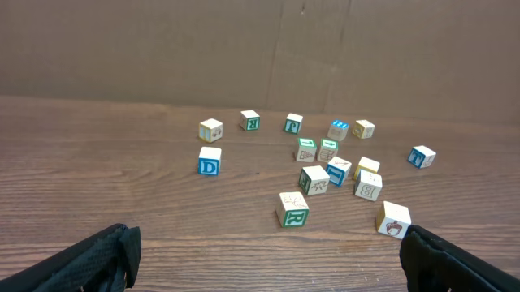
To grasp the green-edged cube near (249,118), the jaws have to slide left.
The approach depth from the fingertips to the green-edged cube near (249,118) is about 16 inches.
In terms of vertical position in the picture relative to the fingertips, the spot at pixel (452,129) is further up.
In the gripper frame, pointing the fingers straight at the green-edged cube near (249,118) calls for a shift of 1 inch to the left and 4 inches down.
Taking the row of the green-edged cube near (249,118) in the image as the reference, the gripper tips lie below it.
